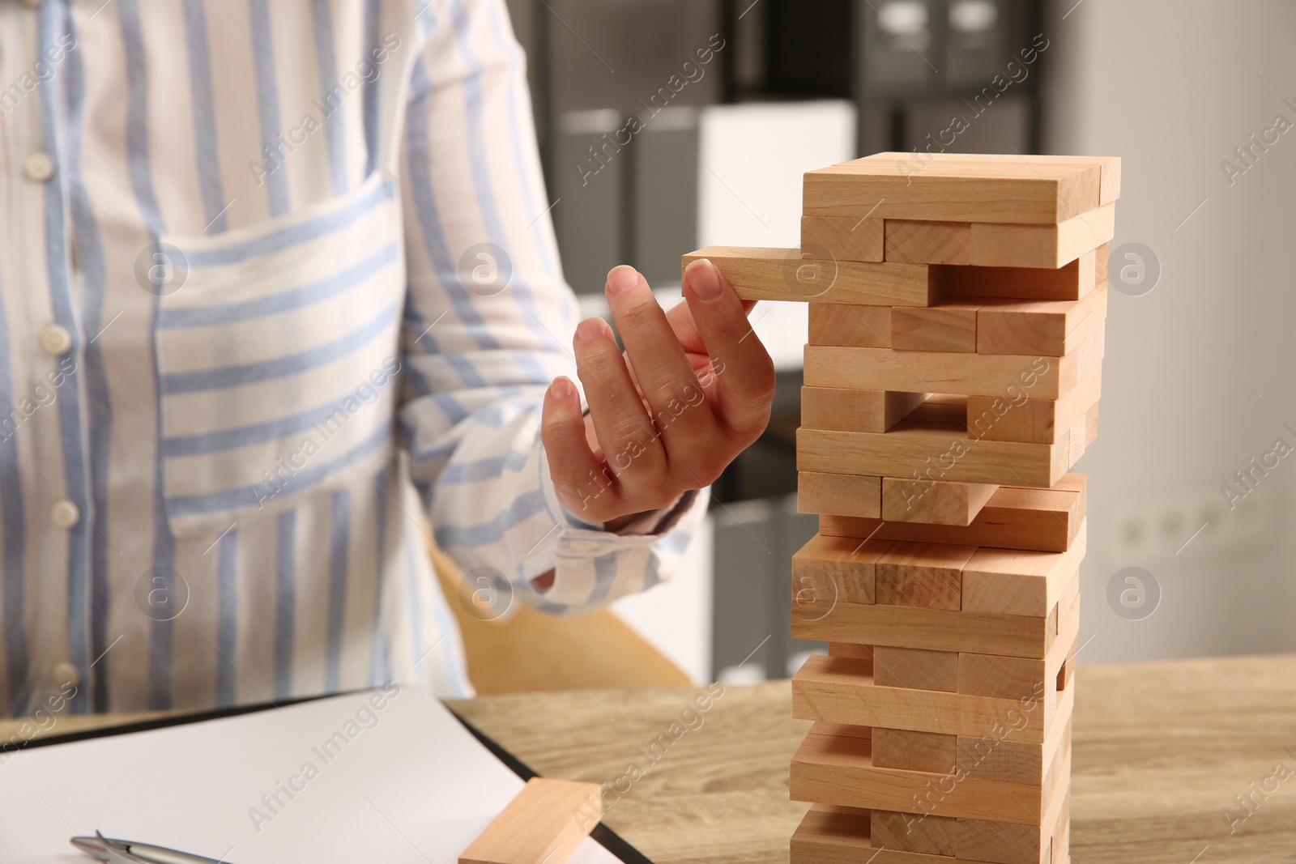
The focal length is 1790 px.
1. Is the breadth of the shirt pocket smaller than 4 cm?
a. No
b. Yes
a
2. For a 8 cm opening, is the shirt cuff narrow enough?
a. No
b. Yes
b
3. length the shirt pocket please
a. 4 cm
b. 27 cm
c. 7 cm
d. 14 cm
d
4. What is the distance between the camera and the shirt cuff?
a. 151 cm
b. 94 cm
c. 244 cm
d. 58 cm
d
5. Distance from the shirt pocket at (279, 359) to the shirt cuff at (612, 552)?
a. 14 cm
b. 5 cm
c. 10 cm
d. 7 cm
a
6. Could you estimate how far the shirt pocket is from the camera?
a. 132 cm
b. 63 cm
b
